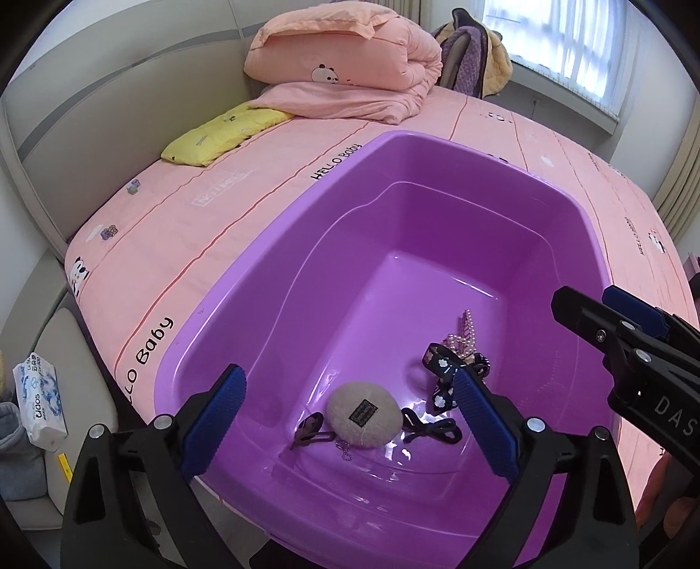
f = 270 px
Query: how far the surface at 510,250 from the surface at 189,147
Answer in m. Tell me briefly.
Result: ~0.820 m
Query: Checking: how far is the surface at 417,238 from my camera right now, in m? Tell me briefly.
Result: Estimated at 0.371 m.
Query: Nearer to camera: the surface at 519,422, or the surface at 247,180? Tell me briefly.
Result: The surface at 519,422 is closest.
